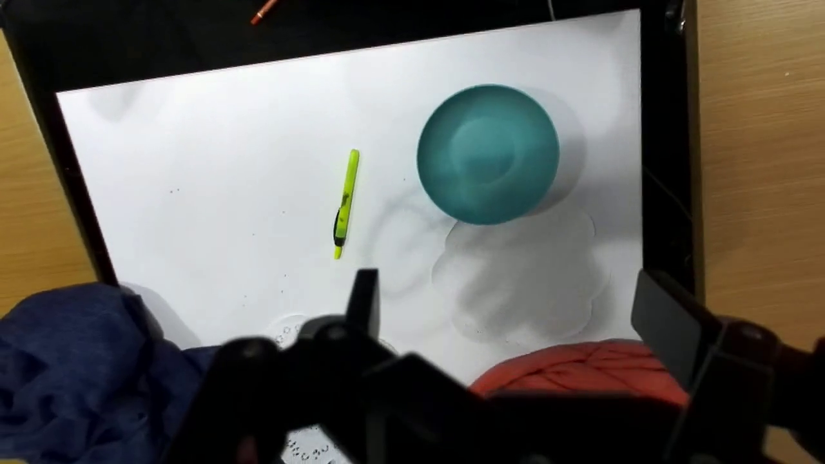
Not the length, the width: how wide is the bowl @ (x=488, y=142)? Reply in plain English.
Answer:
18.1 centimetres or so.
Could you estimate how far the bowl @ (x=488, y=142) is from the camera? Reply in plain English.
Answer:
Somewhere near 64.0 centimetres.
